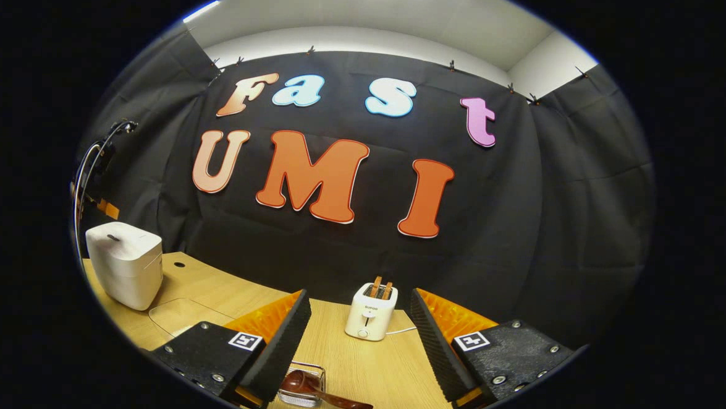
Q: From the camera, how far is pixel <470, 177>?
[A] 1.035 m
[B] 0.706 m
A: B
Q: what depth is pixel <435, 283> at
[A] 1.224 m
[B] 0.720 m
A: B
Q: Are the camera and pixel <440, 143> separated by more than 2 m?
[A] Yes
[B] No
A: B
